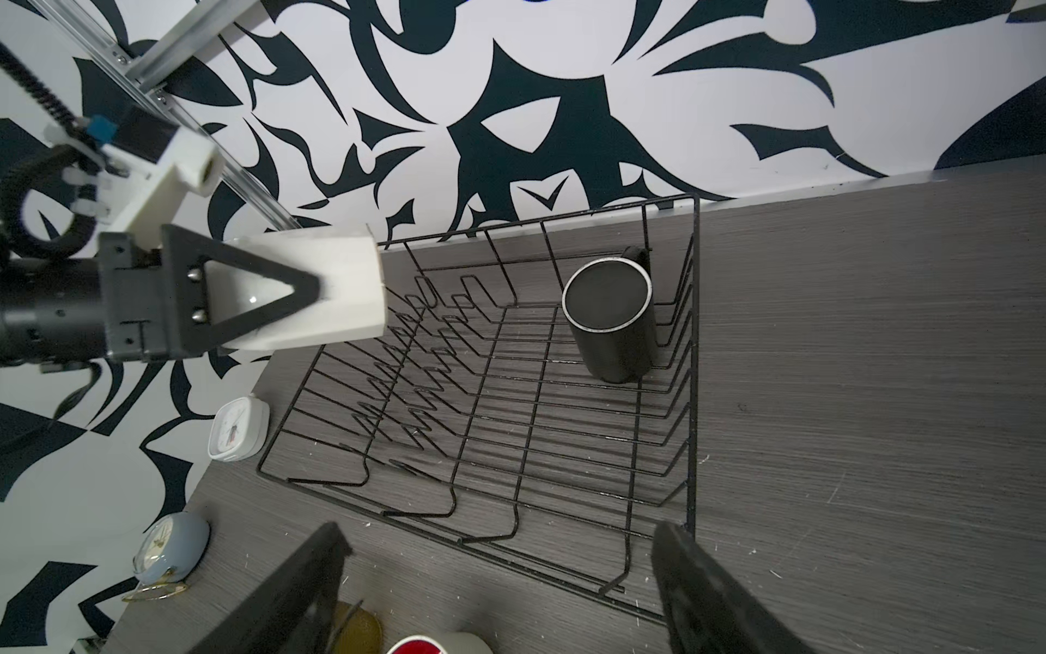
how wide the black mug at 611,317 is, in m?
Probably around 0.074 meters.
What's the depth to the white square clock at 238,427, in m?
That's 0.615 meters.
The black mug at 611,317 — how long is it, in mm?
It comes to about 124 millimeters.
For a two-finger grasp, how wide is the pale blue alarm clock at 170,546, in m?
0.092 meters
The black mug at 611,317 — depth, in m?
Roughly 0.320 meters from the viewpoint.
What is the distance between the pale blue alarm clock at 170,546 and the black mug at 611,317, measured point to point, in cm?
I get 66.7 centimeters.
